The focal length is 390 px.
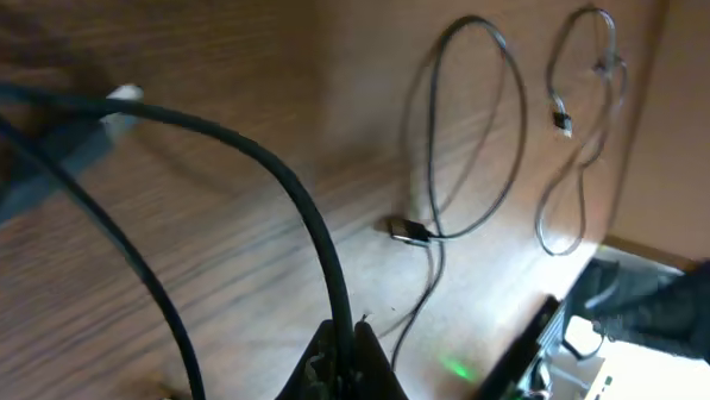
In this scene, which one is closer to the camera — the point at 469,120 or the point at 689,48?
the point at 469,120

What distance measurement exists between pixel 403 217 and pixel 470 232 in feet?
0.326

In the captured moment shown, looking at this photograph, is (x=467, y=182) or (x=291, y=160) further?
(x=467, y=182)

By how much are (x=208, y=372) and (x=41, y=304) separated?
72mm

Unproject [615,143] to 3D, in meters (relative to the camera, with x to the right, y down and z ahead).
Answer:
(0.411, -0.089, 0.607)

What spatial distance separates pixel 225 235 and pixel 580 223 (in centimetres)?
58.4

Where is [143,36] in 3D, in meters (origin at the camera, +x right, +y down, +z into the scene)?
(-0.063, -0.048, 0.114)

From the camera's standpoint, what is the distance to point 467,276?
331mm

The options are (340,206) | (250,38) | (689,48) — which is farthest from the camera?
(689,48)

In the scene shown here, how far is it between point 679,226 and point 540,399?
1.638 feet

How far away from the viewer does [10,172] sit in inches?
3.92

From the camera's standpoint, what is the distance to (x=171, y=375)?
0.490 ft

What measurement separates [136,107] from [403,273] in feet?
0.615

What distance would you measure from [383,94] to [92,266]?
0.469 ft

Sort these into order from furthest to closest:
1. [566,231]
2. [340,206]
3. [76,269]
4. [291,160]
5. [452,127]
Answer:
[566,231], [452,127], [340,206], [291,160], [76,269]

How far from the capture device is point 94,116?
109mm

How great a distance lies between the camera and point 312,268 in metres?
0.191

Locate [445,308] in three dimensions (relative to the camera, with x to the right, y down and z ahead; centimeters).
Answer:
(7.4, 9.0, 31.6)

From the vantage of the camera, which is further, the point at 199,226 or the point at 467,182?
the point at 467,182

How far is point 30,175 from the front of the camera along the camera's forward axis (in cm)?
10.2

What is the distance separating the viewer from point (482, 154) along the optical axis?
29.0 centimetres

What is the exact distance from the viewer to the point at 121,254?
0.125 m

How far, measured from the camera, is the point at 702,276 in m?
0.222
